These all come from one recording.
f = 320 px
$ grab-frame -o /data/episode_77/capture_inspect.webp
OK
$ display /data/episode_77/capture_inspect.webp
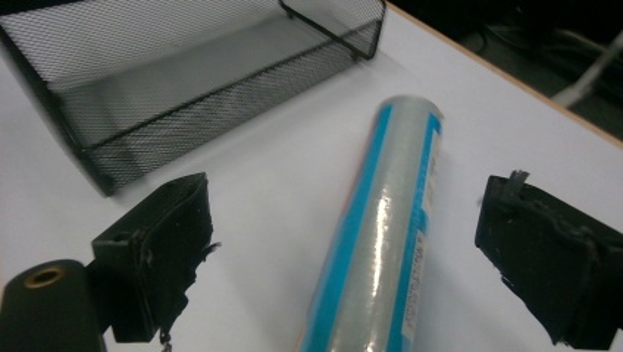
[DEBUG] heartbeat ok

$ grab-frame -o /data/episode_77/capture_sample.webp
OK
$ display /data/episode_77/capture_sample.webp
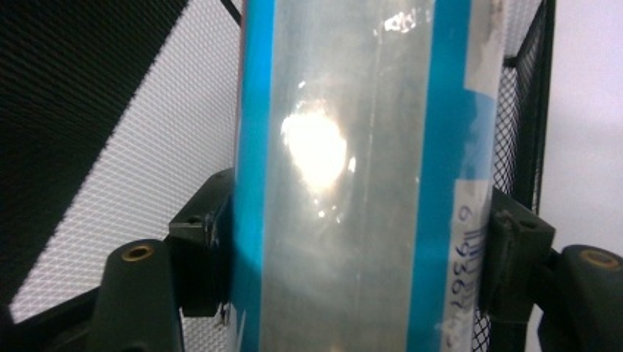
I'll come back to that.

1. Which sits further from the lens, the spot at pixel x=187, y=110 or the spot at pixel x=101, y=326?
the spot at pixel x=187, y=110
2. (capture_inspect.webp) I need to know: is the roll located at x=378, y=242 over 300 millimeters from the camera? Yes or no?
no
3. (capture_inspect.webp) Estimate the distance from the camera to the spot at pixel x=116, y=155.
about 227 millimeters
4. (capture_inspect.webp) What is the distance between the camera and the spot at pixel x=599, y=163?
about 306 millimeters
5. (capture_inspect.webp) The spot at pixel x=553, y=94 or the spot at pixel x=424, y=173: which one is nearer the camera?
the spot at pixel x=424, y=173
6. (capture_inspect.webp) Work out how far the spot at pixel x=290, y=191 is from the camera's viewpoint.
about 266 millimeters
